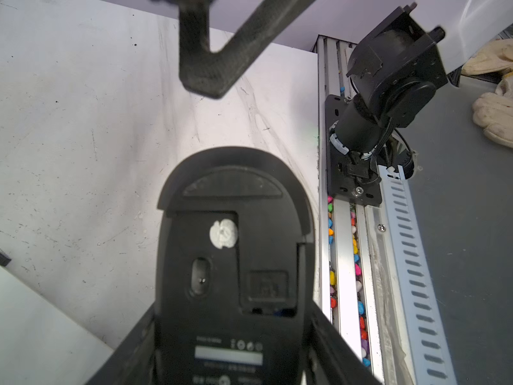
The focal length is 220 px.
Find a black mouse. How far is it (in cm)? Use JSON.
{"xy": [232, 233], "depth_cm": 7.7}
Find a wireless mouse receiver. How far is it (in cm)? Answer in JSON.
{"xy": [0, 259], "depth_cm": 20.5}
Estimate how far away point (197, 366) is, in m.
0.072
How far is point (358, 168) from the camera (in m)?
0.299
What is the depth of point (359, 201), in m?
0.286
